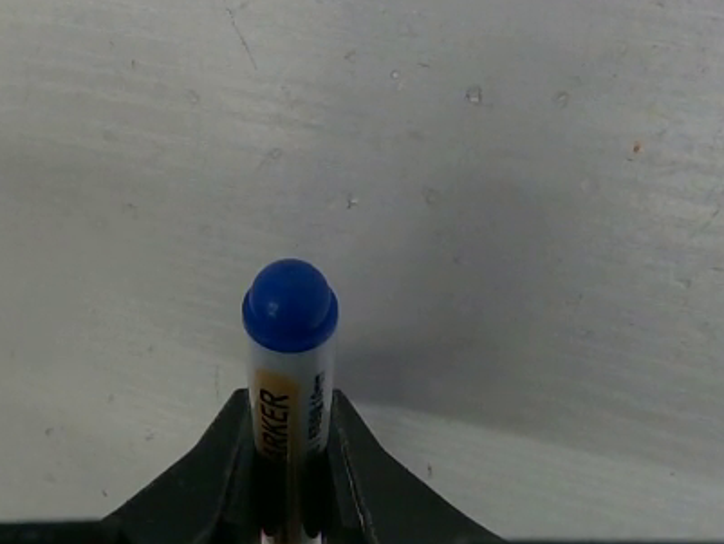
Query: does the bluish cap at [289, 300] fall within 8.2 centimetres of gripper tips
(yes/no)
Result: yes
